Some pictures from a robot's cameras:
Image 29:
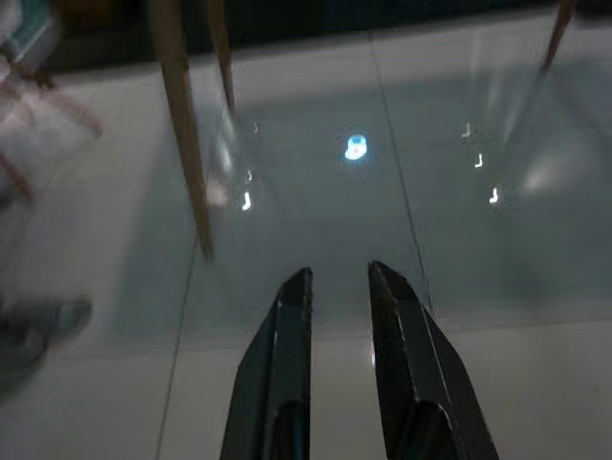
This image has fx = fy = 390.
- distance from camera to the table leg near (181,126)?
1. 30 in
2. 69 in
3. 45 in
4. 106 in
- 1
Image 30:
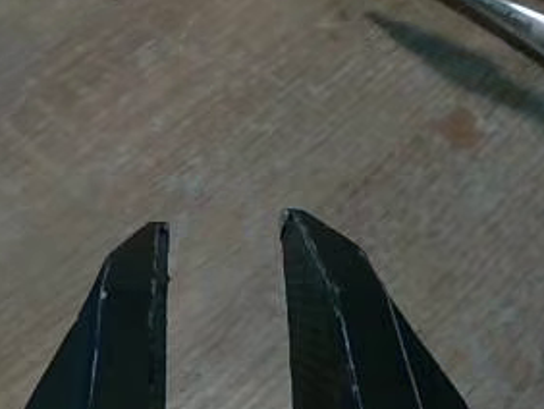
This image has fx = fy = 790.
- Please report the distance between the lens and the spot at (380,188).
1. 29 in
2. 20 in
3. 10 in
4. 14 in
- 3
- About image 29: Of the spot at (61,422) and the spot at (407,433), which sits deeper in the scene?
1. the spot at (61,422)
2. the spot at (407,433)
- 1
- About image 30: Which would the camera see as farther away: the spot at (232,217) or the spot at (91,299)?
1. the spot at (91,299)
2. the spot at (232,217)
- 2
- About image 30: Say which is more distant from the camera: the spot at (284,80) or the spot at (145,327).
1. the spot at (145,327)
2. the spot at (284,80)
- 2
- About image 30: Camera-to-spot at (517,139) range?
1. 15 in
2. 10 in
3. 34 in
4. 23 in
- 2
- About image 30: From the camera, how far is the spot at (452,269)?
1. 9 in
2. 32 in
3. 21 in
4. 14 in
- 1
